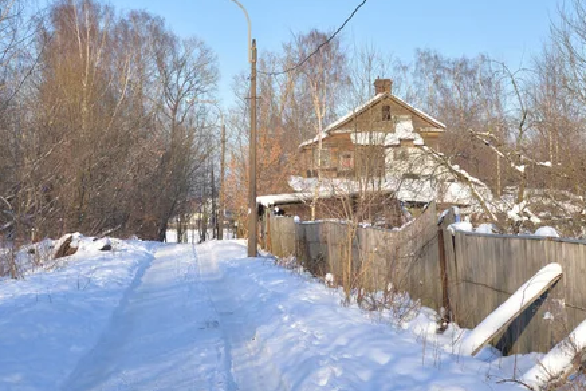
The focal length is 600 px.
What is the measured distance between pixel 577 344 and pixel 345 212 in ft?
24.2

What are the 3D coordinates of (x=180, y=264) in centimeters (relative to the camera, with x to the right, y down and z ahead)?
(-363, 221, 1938)

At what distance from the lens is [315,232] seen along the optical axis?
51.3ft

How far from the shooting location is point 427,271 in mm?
9886

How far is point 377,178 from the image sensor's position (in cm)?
1237

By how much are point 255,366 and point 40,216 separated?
19.1 m

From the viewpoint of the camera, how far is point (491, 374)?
6082 millimetres

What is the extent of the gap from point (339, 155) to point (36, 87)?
14.7m

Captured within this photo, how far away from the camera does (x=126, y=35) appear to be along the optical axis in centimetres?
3719

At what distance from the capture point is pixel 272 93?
44783 millimetres

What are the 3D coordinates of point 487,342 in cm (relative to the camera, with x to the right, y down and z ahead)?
(208, 156, 656)

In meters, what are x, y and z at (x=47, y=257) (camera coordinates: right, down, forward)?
(-7.52, 1.91, 18.36)

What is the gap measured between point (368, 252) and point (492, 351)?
3.99 metres

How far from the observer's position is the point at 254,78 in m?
21.1

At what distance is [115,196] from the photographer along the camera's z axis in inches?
1201

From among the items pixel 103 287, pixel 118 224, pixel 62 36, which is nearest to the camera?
pixel 103 287

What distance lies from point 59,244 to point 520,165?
47.2ft

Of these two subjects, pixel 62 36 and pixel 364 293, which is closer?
pixel 364 293

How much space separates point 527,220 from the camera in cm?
1273

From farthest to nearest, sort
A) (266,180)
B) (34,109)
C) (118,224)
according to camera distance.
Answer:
1. (266,180)
2. (118,224)
3. (34,109)

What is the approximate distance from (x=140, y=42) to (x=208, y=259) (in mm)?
20636

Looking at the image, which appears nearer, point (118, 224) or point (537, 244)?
point (537, 244)

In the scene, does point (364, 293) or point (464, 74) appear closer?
point (364, 293)
